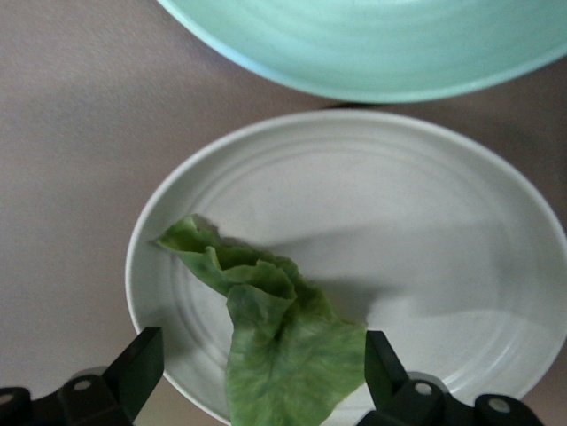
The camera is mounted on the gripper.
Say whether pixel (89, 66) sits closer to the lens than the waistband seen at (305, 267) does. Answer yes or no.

waistband not found

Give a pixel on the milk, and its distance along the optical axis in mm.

not in the image

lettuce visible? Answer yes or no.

yes

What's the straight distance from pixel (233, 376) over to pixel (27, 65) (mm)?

172

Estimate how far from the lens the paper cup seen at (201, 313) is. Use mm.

paper cup not found

